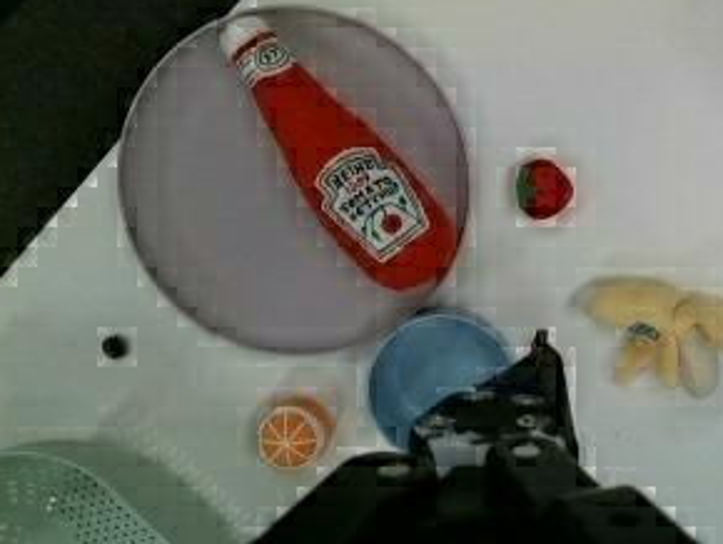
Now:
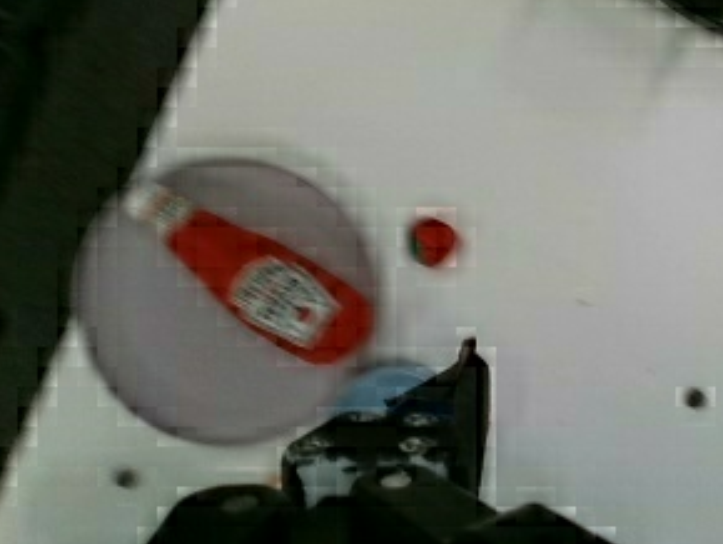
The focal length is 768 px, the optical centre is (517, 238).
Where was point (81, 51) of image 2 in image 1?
out of view
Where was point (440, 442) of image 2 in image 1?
on the gripper
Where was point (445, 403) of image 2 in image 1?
on the gripper
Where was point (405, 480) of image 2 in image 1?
on the gripper
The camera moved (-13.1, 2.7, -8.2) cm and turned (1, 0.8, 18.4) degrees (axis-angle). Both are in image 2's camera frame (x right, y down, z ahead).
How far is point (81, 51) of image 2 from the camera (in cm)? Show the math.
Match in image 1: out of view, so can't triangulate
Depth ≈ 131.6 cm
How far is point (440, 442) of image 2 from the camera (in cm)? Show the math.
Match in image 1: it moves with the camera, so can't triangulate
Depth ≈ 11.4 cm
